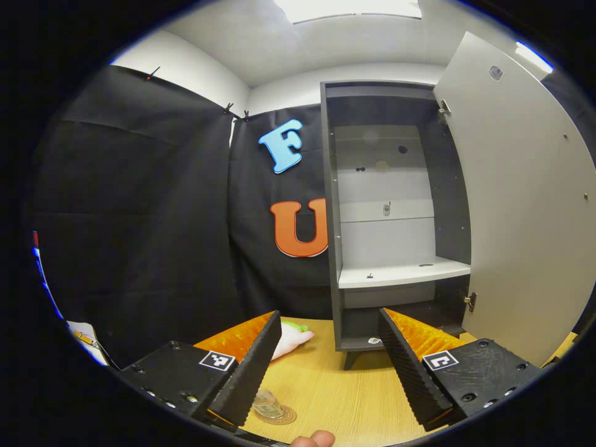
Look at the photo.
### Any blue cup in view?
no

### distance from camera to the cabinet at (395, 218) (inches)?
24.8

